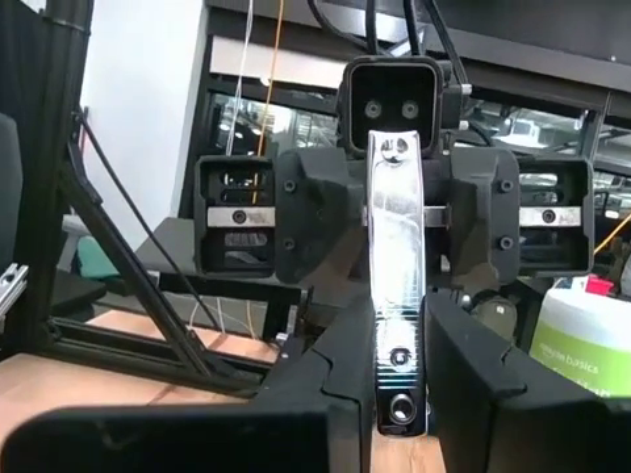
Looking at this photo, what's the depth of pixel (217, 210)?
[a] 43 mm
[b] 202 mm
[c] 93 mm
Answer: b
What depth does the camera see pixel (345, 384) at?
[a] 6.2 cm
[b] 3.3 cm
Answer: a
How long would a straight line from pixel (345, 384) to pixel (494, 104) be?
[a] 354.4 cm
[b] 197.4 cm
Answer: a
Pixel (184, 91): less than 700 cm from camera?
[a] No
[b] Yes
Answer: b
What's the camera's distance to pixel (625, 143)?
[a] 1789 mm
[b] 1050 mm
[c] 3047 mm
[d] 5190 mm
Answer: c
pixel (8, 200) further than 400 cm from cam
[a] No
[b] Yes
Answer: a
